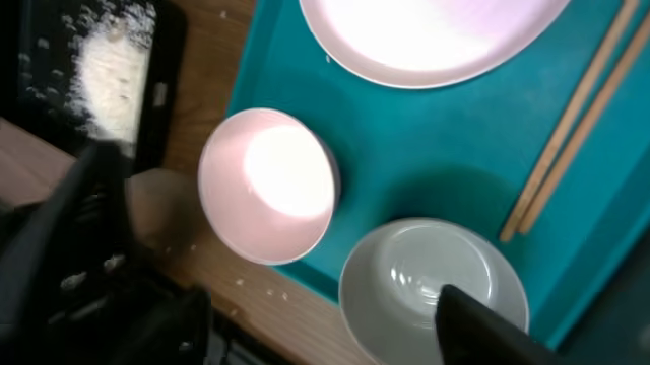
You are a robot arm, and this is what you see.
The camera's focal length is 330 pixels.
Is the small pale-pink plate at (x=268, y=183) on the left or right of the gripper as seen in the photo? Left
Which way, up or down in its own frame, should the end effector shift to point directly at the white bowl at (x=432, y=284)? Down
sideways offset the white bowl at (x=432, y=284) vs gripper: Right: 3.3 in
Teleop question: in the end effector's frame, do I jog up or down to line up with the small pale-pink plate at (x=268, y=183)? Down
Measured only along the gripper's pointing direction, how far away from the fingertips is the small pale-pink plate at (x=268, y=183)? 7.9 in
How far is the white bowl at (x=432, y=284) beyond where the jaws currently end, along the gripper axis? 5.0 in
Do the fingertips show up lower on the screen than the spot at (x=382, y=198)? Yes
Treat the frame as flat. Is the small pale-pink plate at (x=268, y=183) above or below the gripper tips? Above
